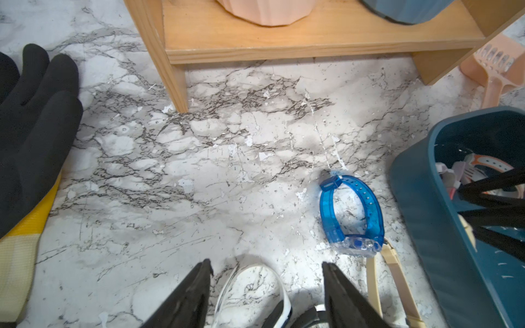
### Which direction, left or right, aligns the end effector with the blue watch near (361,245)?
To grasp the blue watch near (361,245), the jaws have to slide right.

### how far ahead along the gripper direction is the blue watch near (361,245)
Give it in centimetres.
Counting only the direction the gripper points, the blue watch near (361,245) is ahead of the jaw tips by 5.4 cm.

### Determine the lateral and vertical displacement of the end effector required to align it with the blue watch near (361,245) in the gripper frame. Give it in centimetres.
The in-plane displacement from the gripper axis to the blue watch near (361,245) amounts to 8.5 cm to the right and 4.3 cm down.

